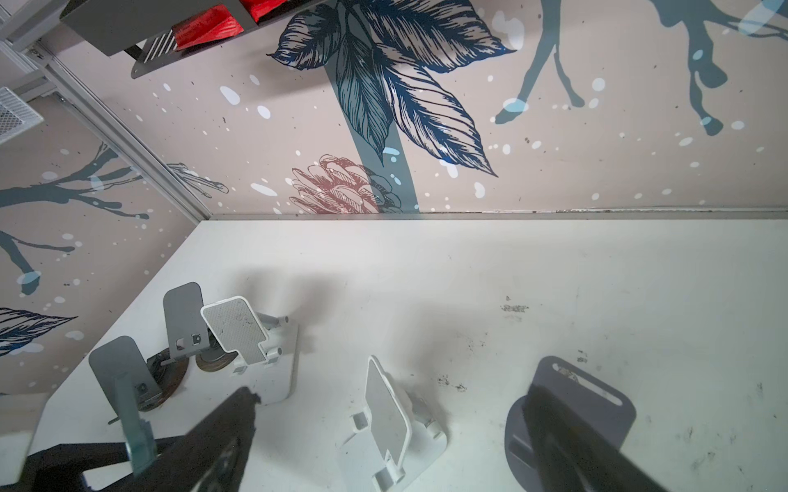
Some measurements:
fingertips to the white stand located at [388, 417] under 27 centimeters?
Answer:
Yes.
